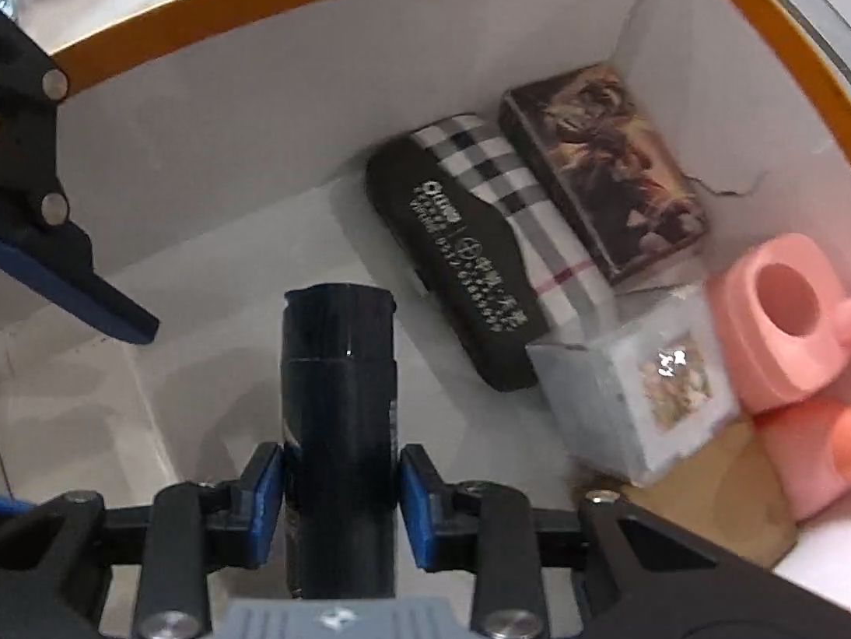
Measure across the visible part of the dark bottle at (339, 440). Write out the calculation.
Actual span ≈ 2.6 cm
Edges: (285, 441), (398, 440)
Apparent span = √((398 - 285)² + (441 - 440)²) = 113 px
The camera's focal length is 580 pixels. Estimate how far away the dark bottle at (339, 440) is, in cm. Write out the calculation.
Distance from the camera = focal length · actual span / apparent span = 580 · 2.6 / 113 = 13.3 cm
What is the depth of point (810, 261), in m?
0.144
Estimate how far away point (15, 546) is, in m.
0.070
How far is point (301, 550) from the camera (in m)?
0.120
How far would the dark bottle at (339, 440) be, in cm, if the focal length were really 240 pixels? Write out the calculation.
Distance from the camera = focal length · actual span / apparent span = 240 · 2.6 / 113 = 5.5 cm
